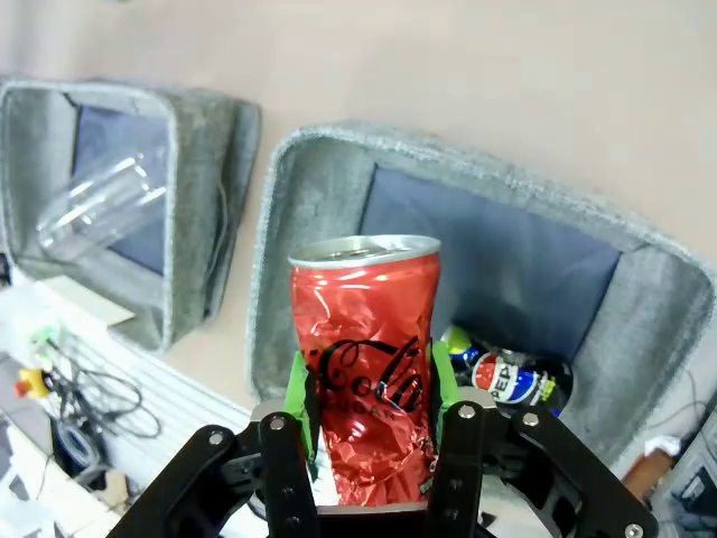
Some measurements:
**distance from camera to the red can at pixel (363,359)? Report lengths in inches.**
Roughly 5.1 inches.

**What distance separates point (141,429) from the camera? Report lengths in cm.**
It's roughly 67.8 centimeters from the lens.

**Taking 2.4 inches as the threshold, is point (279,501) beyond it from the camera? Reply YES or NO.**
YES

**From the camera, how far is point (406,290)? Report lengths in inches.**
I'd estimate 5.0 inches.

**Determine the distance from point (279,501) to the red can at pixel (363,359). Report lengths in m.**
I get 0.060 meters.

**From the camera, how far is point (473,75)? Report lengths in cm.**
27.8 centimeters from the camera.

